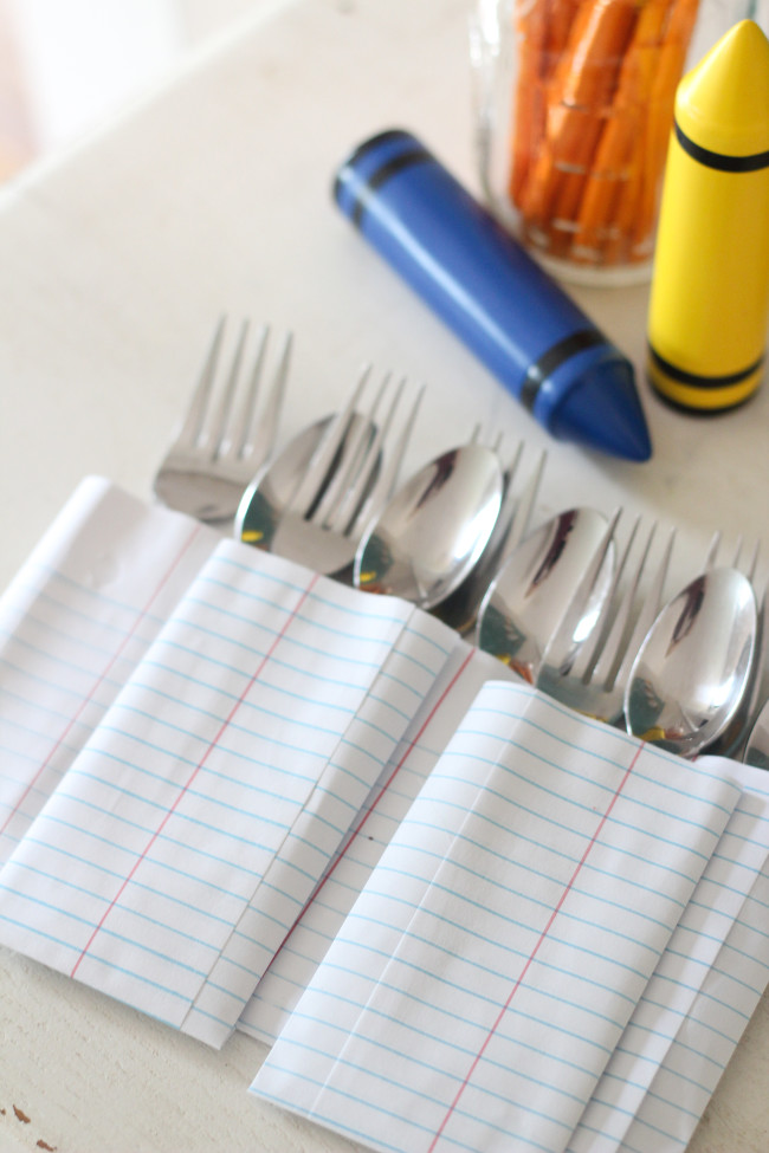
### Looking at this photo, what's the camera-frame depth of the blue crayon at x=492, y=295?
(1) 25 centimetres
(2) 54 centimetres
(2)

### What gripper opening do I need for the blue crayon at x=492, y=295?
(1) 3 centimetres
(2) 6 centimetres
(1)

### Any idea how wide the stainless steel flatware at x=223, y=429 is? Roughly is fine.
3 centimetres

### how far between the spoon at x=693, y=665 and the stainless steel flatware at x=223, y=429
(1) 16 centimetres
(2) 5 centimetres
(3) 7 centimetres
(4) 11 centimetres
(1)

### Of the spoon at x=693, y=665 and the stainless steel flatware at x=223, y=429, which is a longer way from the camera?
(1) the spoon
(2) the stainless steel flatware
(2)

